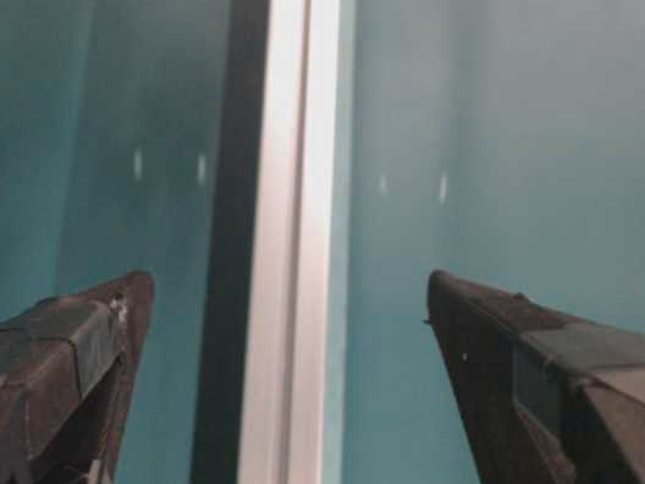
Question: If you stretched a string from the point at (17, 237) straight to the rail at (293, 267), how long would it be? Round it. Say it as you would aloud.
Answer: thirteen centimetres

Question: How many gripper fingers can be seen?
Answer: Two

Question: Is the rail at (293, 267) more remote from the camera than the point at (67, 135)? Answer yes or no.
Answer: no

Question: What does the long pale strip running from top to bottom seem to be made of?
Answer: Shiny metal

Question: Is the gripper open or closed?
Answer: Open

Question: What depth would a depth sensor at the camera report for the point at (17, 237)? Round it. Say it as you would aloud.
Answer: thirty-five centimetres

